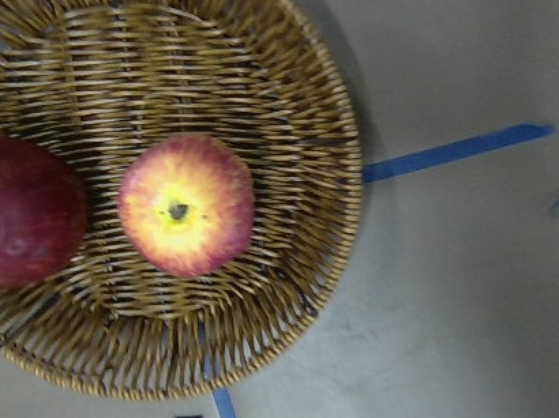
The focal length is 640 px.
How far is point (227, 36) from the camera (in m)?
0.349
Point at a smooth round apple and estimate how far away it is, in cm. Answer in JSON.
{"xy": [186, 199], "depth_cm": 30.0}
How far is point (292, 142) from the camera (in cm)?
35.7
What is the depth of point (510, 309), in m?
0.378
